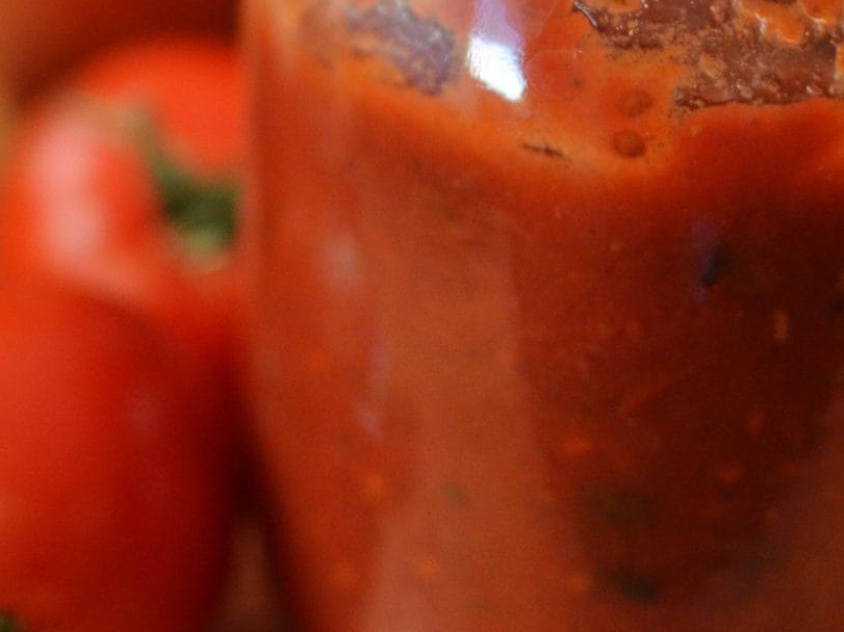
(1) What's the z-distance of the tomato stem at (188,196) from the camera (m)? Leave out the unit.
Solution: 0.434
